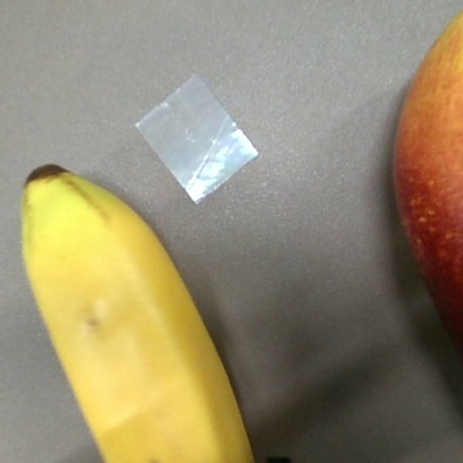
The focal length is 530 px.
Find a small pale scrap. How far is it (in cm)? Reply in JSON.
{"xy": [192, 133], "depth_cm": 15.4}
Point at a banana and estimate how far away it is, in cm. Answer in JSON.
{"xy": [140, 361], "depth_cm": 12.4}
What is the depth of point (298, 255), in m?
0.16
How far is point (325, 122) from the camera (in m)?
0.15
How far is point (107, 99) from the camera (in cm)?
15.4
